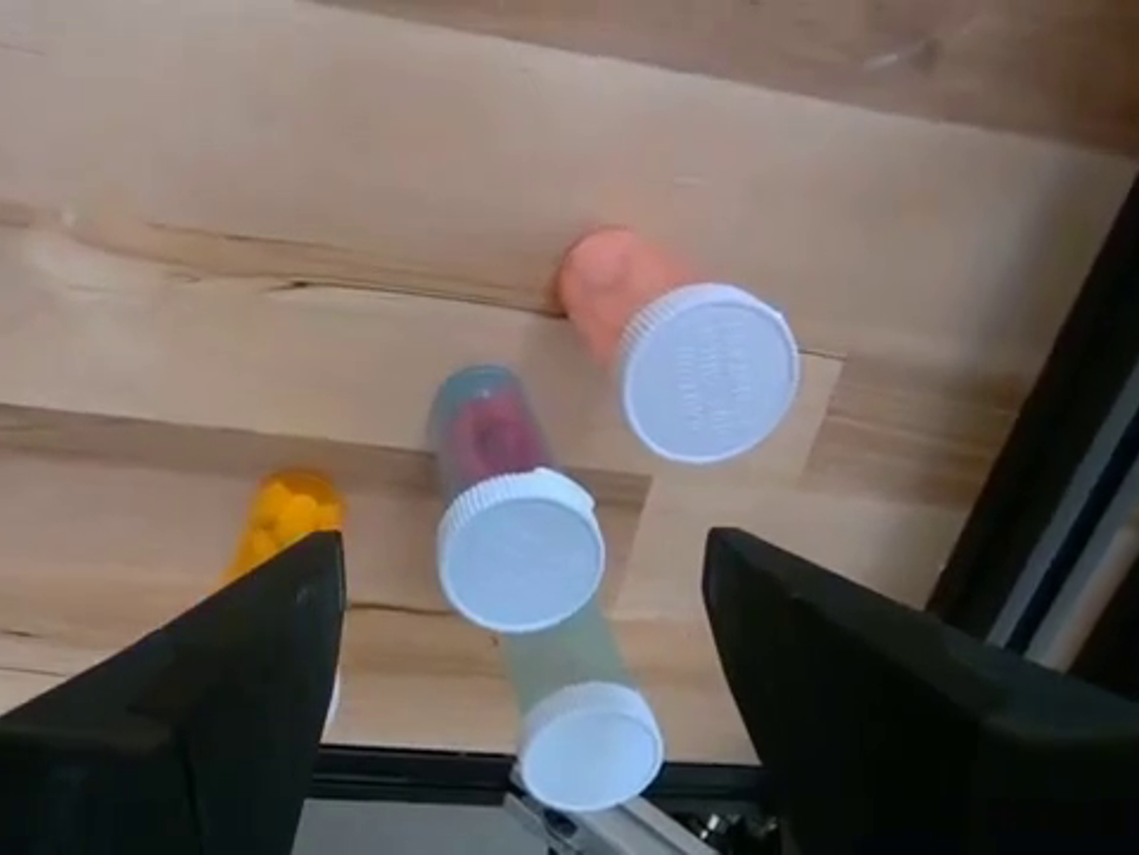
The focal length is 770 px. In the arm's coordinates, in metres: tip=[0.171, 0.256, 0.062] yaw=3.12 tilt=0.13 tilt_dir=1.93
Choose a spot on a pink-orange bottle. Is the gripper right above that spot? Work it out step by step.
Pink-orange bottle: pixel (703, 369)
Spot straight below the gripper: (527, 515)
Offset right in the picture ≈ 0.024 m
Offset up in the picture ≈ 0.024 m
Picture right, in the arm's axes = (cos(yaw), sin(yaw)) = (cos(3.12), sin(3.12)) = (-1.000, 0.022)
Picture up, in the arm's axes = (-sin(yaw), cos(yaw)) = (-0.022, -1.000)
Move = offset right · picture right + offset up · picture up = 0.024 · (-1.000, 0.022) + 0.024 · (-0.022, -1.000) = (-0.025, -0.023) m
Target = tip + move = (0.171, 0.256) + (-0.025, -0.023) = (0.146, 0.233) m
Distance to move = √((-0.025)² + (-0.023)²) = 0.034 m
Lined up (within 0.02 m)? 0.034 ≥ 0.02, so no
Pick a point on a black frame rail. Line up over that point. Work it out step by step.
Black frame rail: pixel (1087, 404)
Spot straight below the gripper: (527, 515)
Offset right in the picture ≈ 0.137 m
Offset up in the picture ≈ -0.010 m (as if seen from straight overhead; perspective puts the point's pixel above the landing spot)
Picture right, in the arm's axes = (cos(yaw), sin(yaw)) = (cos(3.12), sin(3.12)) = (-1.000, 0.022)
Picture up, in the arm's axes = (-sin(yaw), cos(yaw)) = (-0.022, -1.000)
Move = offset right · picture right + offset up · picture up = 0.137 · (-1.000, 0.022) + (-0.010) · (-0.022, -1.000) = (-0.137, 0.013) m
Target = tip + move = (0.171, 0.256) + (-0.137, 0.013) = (0.034, 0.269) m
Distance to move = √((-0.137)² + 0.013²) = 0.138 m
Already lined up (within 0.02 m)? 0.138 ≥ 0.02, so no
